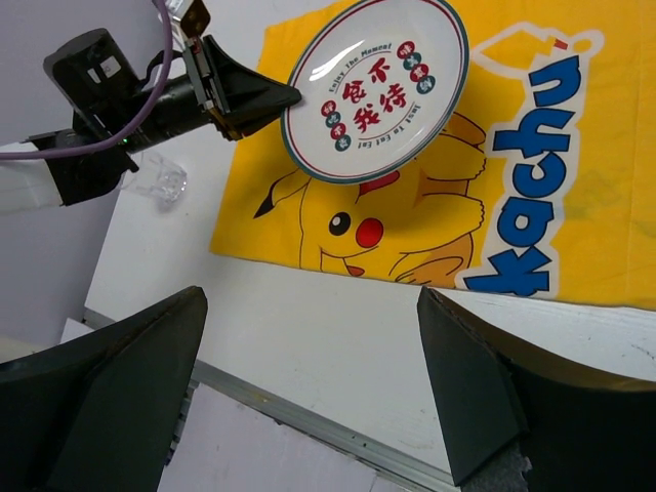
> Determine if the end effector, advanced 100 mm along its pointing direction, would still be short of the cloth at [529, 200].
Yes
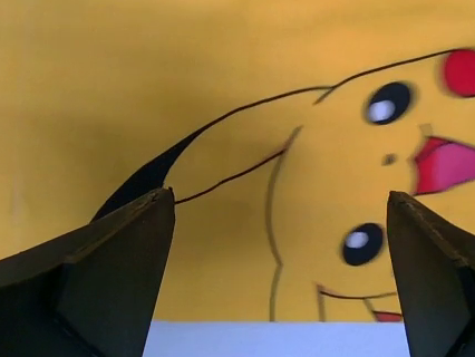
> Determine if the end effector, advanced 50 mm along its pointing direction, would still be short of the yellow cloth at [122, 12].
Yes
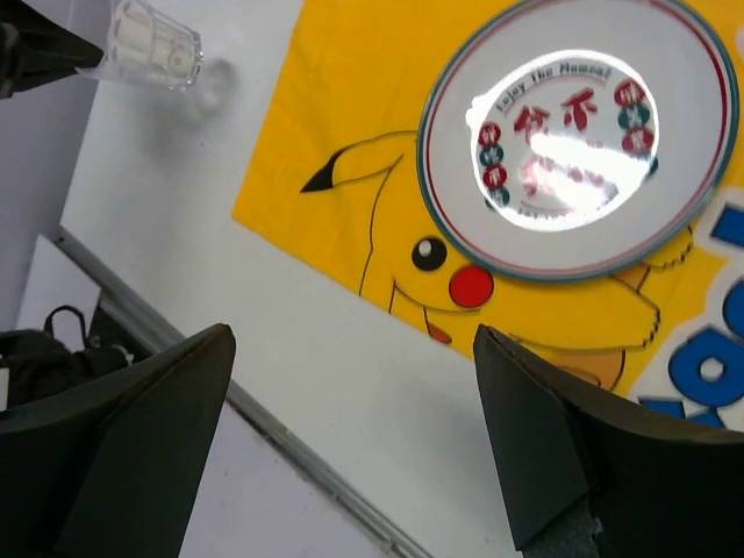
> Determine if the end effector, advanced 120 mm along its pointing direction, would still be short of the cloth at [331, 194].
Yes
